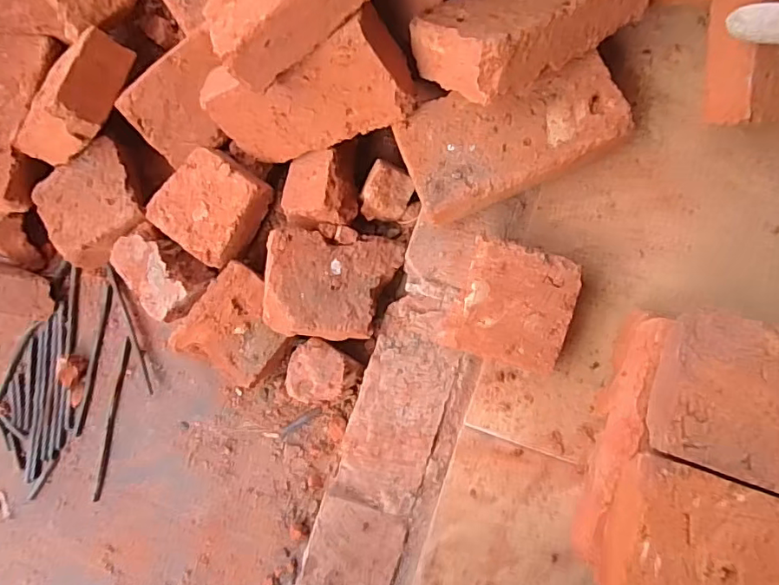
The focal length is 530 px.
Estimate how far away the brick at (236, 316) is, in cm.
57.3
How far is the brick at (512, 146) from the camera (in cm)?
50.2
